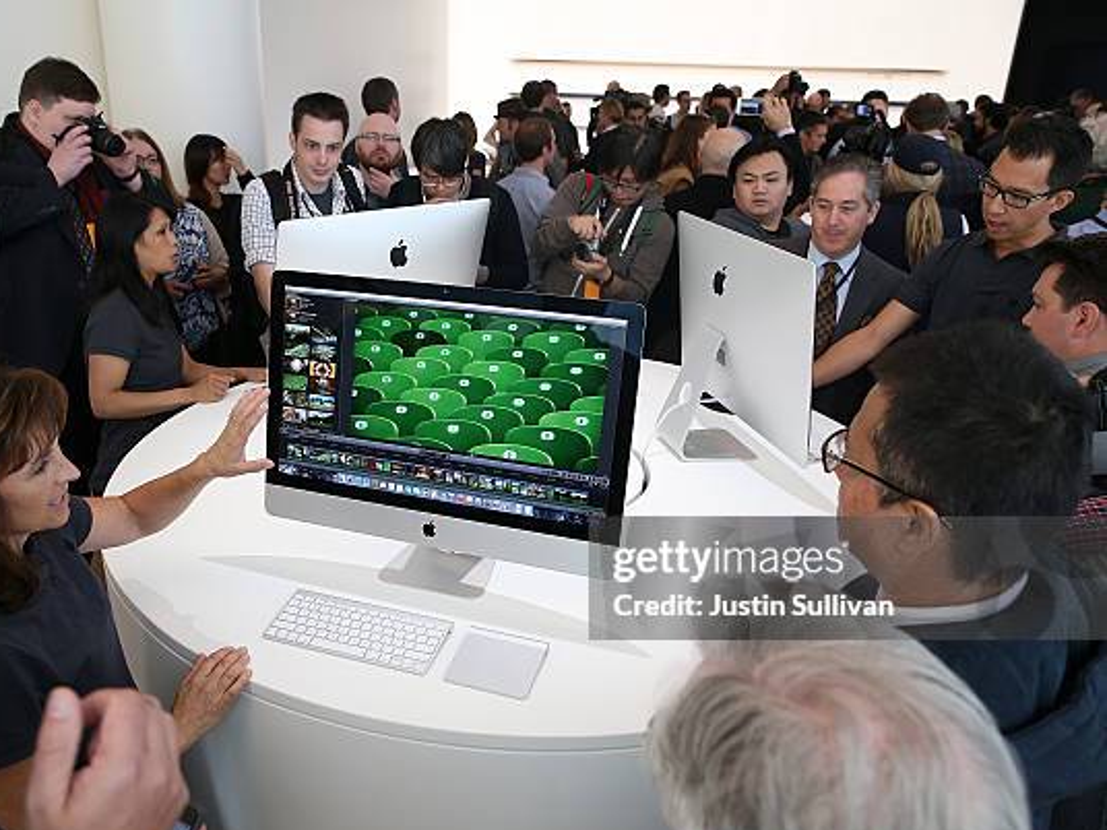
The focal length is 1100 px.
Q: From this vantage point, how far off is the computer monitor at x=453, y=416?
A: 1.79 meters.
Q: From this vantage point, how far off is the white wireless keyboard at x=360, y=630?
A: 1.74 meters.
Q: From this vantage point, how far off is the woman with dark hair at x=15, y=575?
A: 1.54 meters.
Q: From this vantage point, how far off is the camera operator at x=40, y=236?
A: 3.22 meters.
